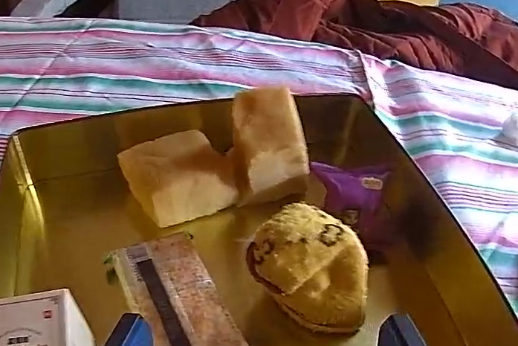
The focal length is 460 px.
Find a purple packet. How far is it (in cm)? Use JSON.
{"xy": [360, 193], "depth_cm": 30.0}
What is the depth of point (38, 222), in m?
0.304
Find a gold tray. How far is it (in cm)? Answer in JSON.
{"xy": [453, 231], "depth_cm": 26.8}
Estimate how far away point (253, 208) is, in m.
0.332
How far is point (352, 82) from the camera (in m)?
0.479
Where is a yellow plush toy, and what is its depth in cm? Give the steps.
Location: (312, 275)
Edge pixels: (279, 308), (355, 232)
Span in pixels = sqrt((355 - 279)^2 + (308 - 232)^2) = 107 px
True span ≈ 5.9 cm
Distance = focal length * true span / span in pixels = 460 * 5.9 / 107 = 25.4 cm
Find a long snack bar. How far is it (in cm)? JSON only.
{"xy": [175, 301], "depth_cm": 24.3}
